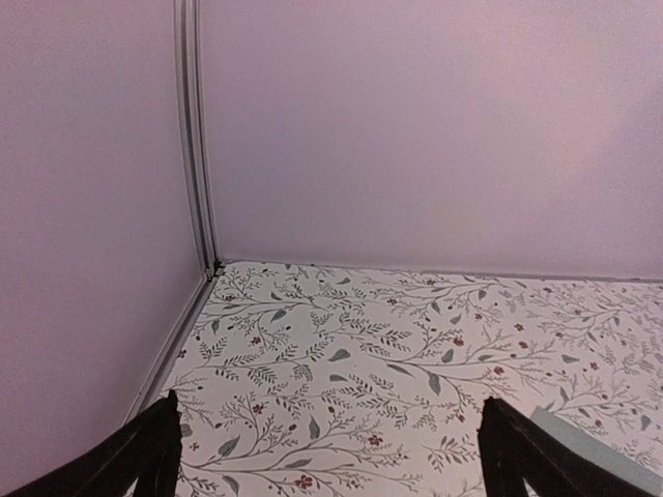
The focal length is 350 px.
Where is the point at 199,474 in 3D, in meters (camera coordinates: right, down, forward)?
(-0.134, 0.239, 0.296)

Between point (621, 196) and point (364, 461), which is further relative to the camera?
point (621, 196)

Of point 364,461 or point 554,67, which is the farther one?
point 554,67

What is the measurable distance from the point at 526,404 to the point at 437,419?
12.6 centimetres

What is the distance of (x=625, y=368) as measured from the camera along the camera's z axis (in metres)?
0.398

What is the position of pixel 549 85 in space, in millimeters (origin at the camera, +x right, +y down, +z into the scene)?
(366, -263, 467)

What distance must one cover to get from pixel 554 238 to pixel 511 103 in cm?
28.2

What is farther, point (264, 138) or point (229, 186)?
point (229, 186)

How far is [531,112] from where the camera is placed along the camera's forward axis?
49.3cm

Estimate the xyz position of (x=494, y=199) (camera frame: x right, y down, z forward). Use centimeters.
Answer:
(29.2, -7.9, 57.2)

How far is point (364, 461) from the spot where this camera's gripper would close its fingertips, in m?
0.291

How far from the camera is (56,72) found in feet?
0.769

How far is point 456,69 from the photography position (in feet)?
1.565

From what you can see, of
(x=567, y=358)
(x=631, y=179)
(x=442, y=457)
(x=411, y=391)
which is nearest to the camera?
(x=442, y=457)

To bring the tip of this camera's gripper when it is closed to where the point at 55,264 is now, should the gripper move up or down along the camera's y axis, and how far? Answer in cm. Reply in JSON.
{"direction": "up", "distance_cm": 3.2}

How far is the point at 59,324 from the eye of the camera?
0.270m

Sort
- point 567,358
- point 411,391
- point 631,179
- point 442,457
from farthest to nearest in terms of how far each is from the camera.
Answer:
point 631,179
point 567,358
point 411,391
point 442,457

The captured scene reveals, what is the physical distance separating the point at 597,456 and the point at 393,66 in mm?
606

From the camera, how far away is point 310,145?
1.822 ft

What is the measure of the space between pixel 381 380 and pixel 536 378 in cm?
22.0

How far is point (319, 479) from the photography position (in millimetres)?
303

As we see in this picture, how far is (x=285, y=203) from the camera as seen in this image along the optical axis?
60.7cm

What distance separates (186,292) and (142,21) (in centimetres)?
44.1

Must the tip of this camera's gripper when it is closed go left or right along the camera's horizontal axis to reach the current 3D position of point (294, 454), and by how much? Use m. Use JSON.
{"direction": "left", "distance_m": 0.036}

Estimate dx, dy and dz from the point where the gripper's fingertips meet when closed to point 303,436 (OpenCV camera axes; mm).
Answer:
(-28, 159, 254)

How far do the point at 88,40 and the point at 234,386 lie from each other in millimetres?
432

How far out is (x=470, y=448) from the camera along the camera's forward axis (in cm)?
32.8
